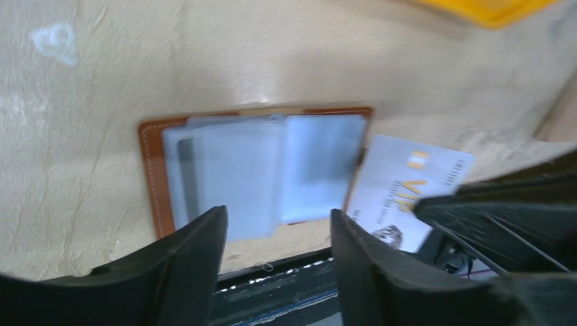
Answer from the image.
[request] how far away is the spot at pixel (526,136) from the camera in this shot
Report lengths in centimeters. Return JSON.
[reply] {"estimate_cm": 39.4}
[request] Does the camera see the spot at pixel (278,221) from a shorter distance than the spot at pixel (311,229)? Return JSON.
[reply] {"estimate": true}
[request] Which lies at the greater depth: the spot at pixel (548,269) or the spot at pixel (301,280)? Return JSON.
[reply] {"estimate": "spot at pixel (301,280)"}
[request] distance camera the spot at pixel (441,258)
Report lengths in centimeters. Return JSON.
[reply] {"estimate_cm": 45.0}
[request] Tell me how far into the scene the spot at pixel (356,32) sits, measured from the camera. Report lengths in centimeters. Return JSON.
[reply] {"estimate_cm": 19.1}
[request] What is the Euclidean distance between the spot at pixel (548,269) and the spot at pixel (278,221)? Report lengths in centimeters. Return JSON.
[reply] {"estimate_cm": 16.9}
